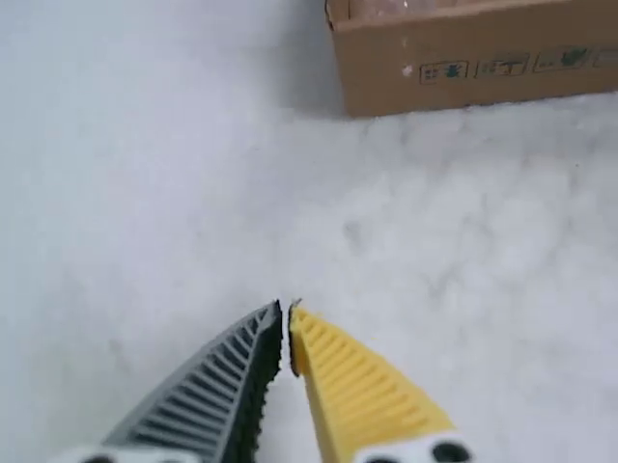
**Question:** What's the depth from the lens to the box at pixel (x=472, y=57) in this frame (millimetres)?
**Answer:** roughly 192 millimetres

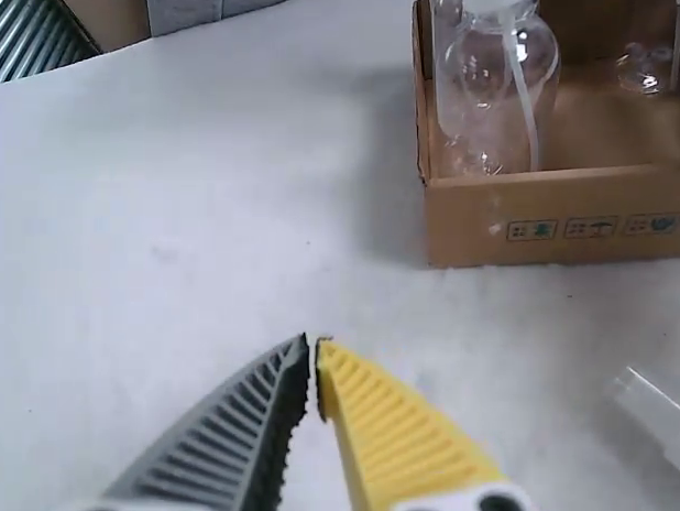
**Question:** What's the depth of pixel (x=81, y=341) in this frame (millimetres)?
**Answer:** roughly 269 millimetres

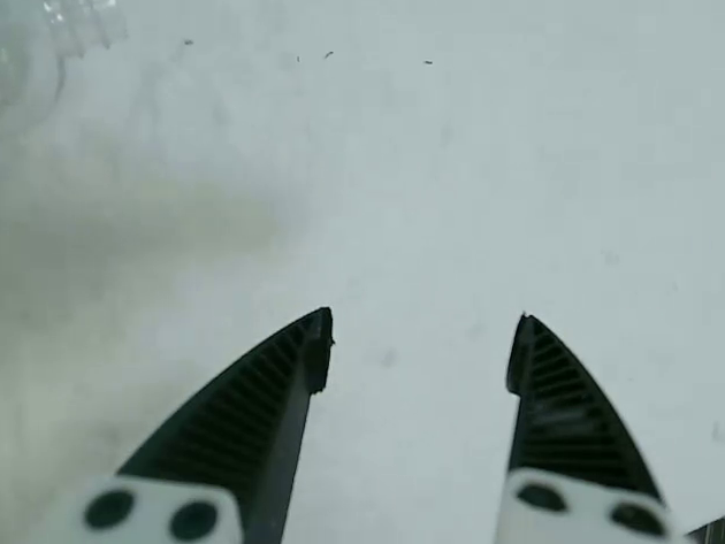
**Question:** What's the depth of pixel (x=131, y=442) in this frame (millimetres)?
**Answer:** roughly 159 millimetres

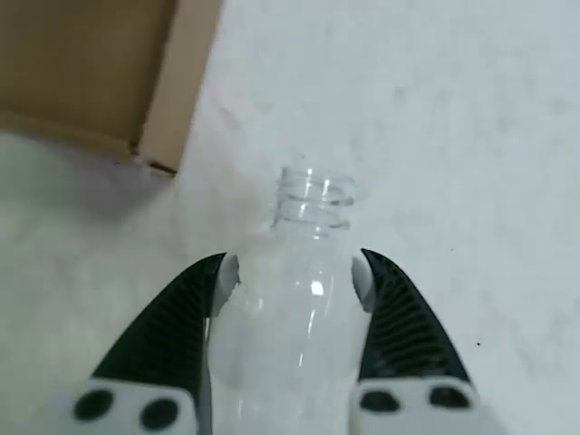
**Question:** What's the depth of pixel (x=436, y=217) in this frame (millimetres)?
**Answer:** roughly 196 millimetres

